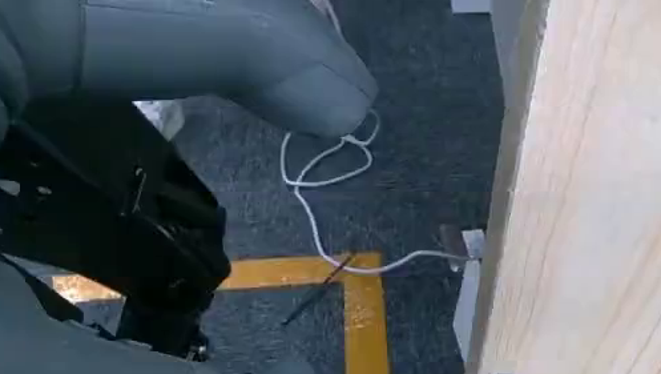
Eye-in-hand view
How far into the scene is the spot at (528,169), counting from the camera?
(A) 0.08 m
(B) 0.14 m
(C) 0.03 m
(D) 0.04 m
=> (B) 0.14 m
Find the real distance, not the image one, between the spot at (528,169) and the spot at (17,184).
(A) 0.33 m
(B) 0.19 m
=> (A) 0.33 m
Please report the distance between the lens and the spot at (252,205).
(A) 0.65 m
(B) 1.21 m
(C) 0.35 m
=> (B) 1.21 m
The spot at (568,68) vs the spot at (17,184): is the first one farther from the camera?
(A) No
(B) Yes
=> (A) No
